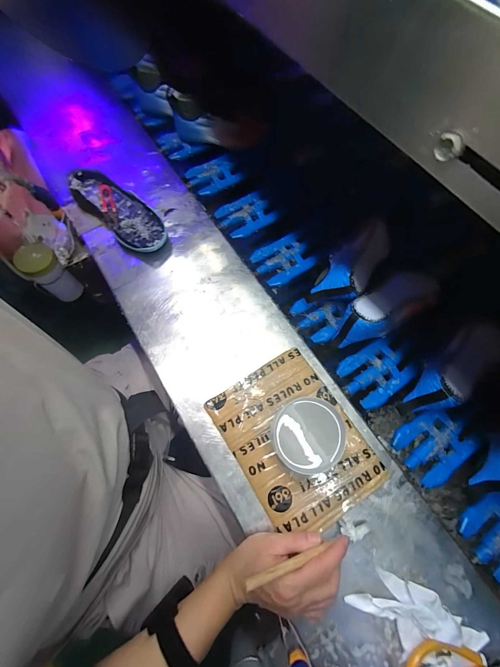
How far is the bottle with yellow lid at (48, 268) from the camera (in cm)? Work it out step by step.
Endpoints: (19, 248), (81, 296)
True span ≈ 18.0 cm
Apparent span = √((81 - 19)² + (296 - 248)²) = 78 px
Focal length ≈ 280 px
Depth = focal length × true span / apparent span = 280 × 18.0 / 78 = 64.6 cm
